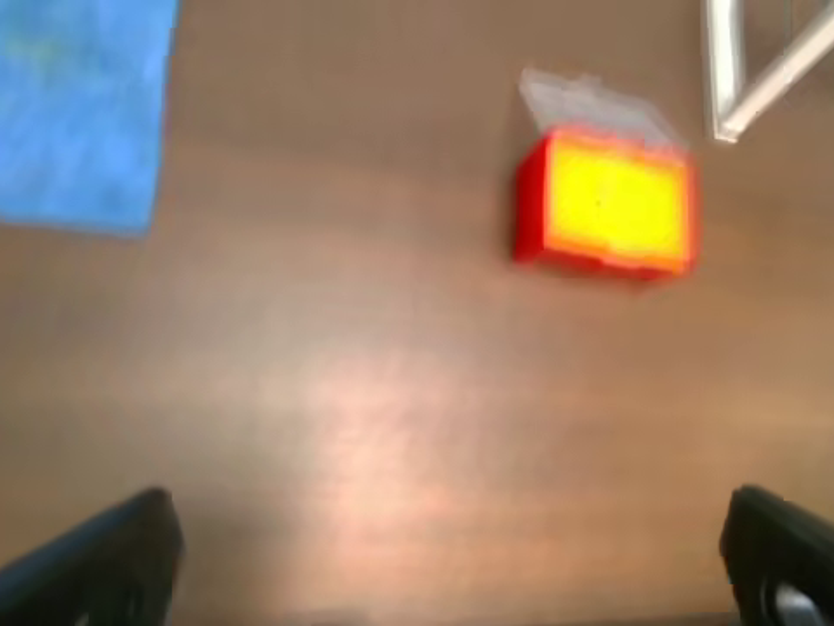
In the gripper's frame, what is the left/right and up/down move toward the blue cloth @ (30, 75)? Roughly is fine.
Go 27 cm to the left and 5 cm up.

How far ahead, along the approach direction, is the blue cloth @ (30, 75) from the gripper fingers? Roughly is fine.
Around 29 cm to go.

